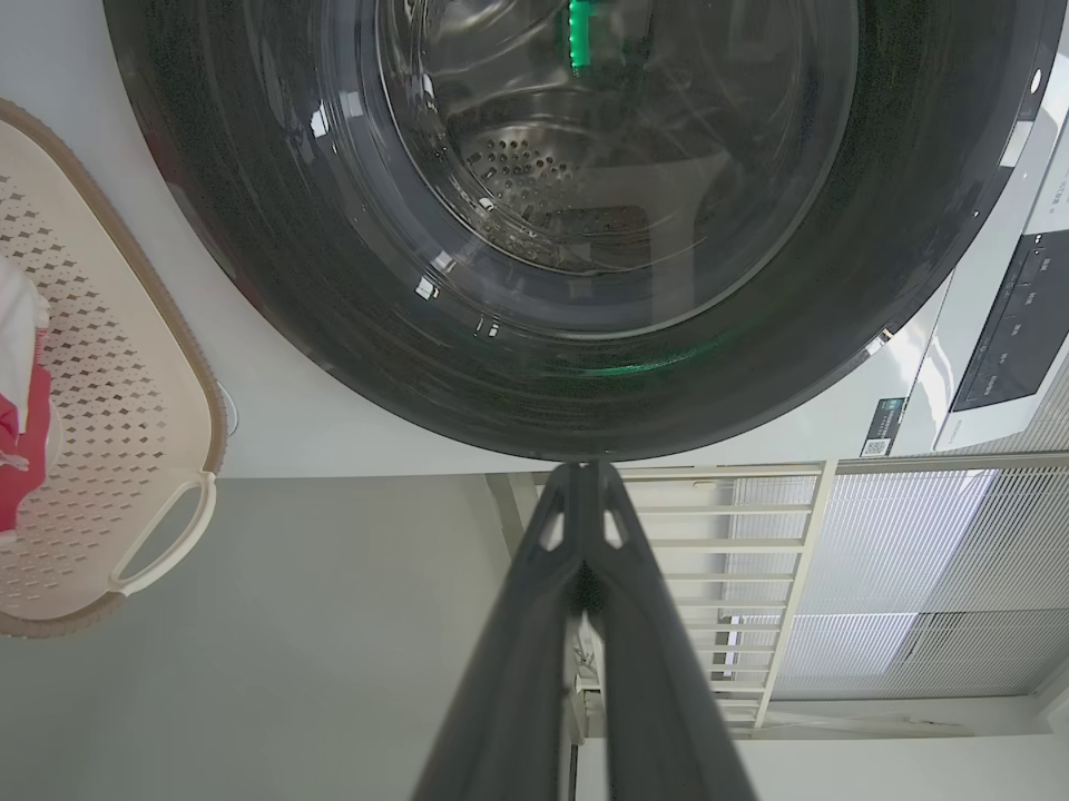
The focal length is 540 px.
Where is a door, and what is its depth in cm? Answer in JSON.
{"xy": [582, 279], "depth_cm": 42.5}
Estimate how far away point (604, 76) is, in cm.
34.8
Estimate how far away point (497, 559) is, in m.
1.879
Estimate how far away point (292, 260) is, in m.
0.357
